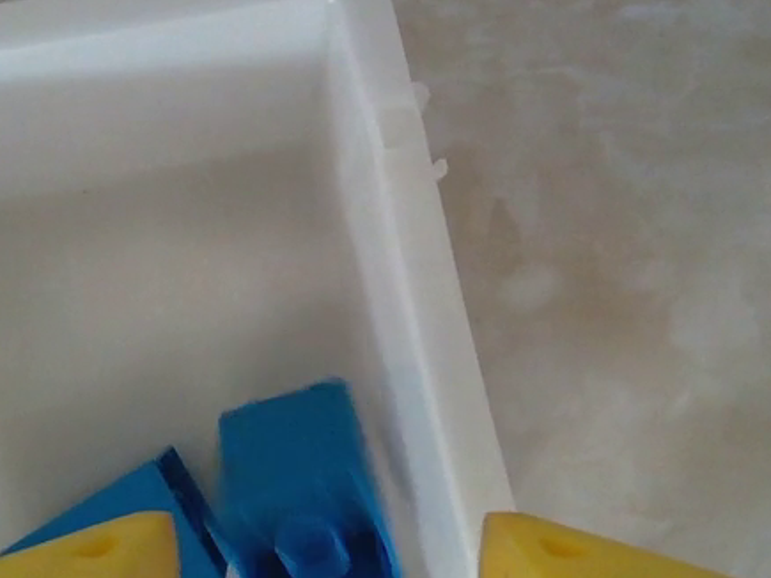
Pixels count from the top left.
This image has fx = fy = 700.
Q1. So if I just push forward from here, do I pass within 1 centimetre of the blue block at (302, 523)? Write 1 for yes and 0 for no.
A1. 0

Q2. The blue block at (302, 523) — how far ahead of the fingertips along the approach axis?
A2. 0.036 metres

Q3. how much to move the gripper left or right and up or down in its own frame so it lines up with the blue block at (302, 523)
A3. 0.005 metres to the left, 0.031 metres down

